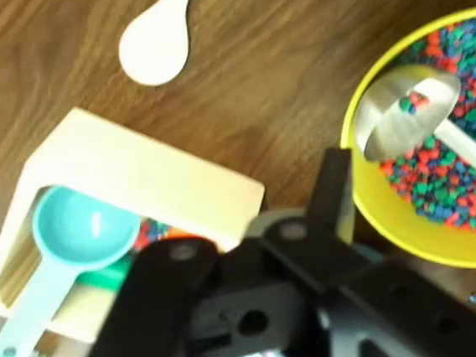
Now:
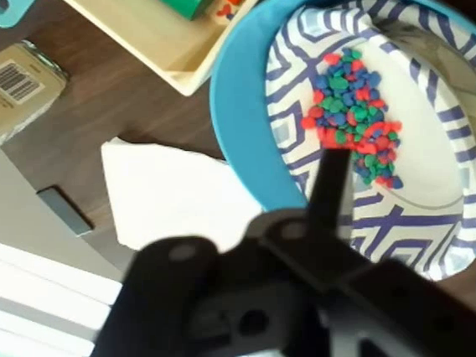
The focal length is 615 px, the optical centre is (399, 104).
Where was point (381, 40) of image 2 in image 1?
hidden
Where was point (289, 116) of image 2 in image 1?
hidden
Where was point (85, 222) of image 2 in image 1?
out of view
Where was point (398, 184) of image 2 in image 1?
out of view
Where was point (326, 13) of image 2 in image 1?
hidden
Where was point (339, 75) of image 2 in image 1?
hidden
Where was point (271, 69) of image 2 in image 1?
hidden
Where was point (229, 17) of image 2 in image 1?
hidden
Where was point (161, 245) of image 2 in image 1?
on the gripper
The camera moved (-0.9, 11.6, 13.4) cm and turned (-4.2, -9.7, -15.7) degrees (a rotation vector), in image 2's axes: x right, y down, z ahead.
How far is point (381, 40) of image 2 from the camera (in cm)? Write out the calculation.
Same point in image 1: hidden, so can't triangulate
Depth by eye ≈ 26.5 cm
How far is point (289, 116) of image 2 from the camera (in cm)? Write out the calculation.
Same point in image 1: hidden, so can't triangulate
Depth by eye ≈ 35.1 cm
